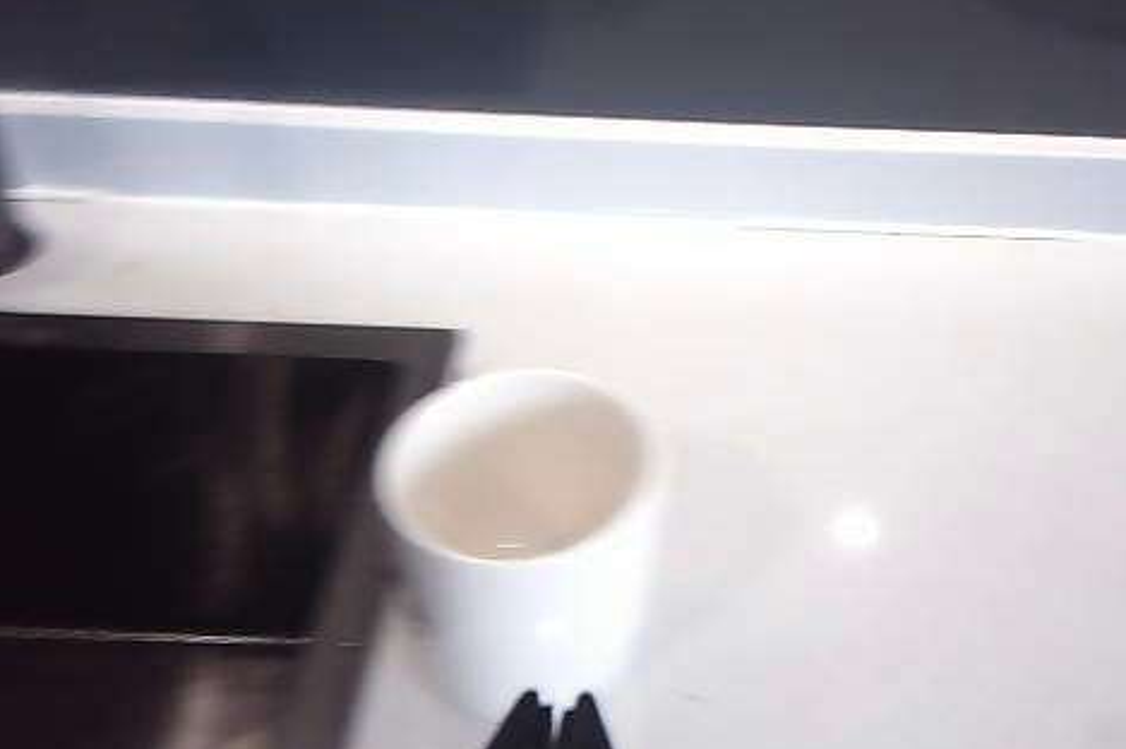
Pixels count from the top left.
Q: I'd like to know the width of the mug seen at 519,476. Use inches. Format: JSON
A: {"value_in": 3.1}
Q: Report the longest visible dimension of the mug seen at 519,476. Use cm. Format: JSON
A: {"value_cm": 11.4}
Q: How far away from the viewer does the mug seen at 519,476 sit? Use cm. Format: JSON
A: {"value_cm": 39.6}
